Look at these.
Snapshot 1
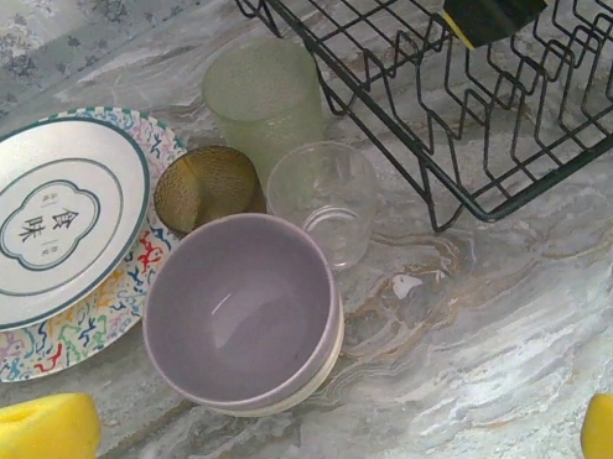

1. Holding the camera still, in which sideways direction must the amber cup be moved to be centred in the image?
right
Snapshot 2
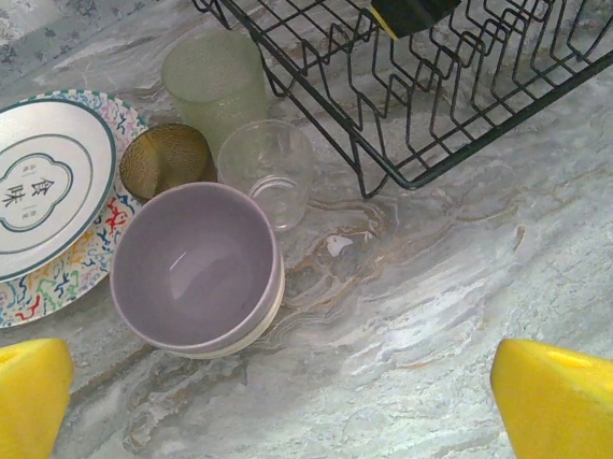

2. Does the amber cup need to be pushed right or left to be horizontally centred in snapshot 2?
right
